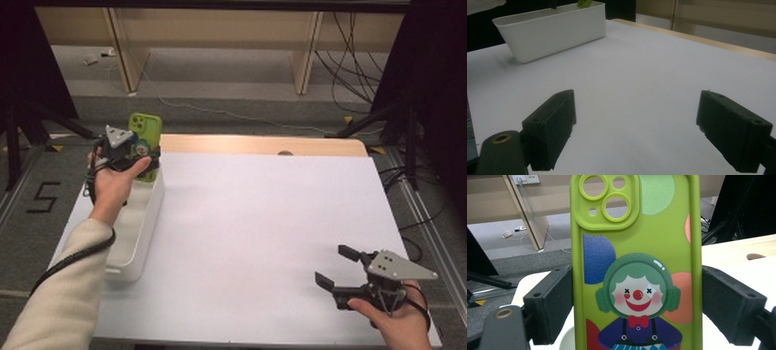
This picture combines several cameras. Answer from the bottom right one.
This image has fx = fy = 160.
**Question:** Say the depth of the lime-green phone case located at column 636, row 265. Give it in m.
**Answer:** 0.089 metres

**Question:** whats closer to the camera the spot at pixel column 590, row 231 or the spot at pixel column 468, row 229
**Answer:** the spot at pixel column 590, row 231

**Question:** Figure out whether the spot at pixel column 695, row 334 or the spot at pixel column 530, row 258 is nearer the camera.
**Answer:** the spot at pixel column 695, row 334

